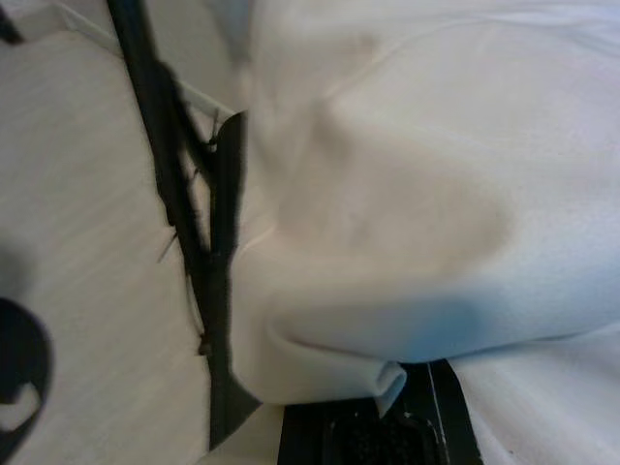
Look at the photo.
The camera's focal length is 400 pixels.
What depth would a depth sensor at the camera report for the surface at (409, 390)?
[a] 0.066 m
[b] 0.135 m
a
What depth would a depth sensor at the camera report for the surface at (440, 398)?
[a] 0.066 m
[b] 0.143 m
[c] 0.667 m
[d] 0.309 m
a
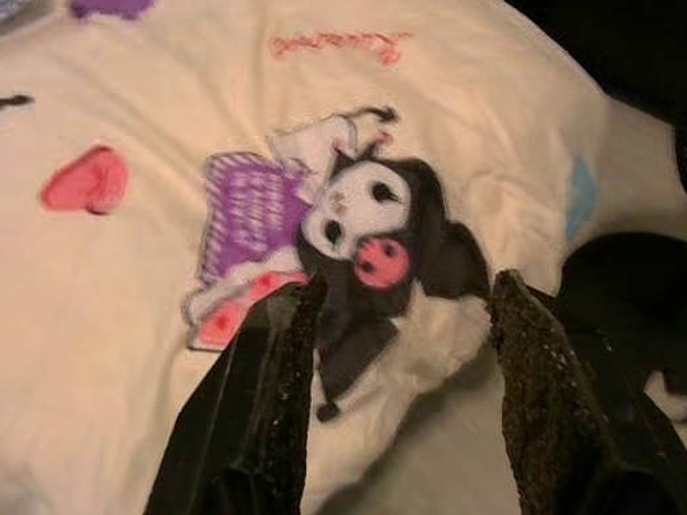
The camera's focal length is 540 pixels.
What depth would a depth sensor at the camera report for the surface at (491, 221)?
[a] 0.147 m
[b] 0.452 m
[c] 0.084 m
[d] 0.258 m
b
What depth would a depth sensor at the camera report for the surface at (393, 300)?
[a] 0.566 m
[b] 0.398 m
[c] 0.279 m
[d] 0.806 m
b
